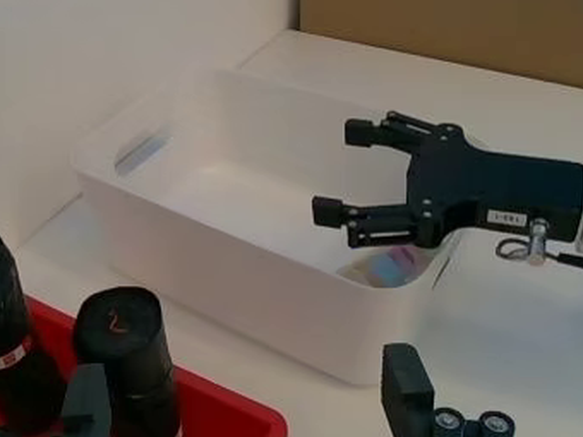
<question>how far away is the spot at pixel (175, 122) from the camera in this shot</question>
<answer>25.1 inches.</answer>
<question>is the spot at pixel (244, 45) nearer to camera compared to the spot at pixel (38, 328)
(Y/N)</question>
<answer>N.</answer>
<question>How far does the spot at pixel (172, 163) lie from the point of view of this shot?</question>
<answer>25.7 inches.</answer>
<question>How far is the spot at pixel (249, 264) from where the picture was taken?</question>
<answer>18.5 inches.</answer>
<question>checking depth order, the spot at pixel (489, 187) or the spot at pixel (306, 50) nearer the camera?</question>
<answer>The spot at pixel (489, 187).</answer>
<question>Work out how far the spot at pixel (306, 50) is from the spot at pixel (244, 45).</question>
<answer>3.6 inches.</answer>
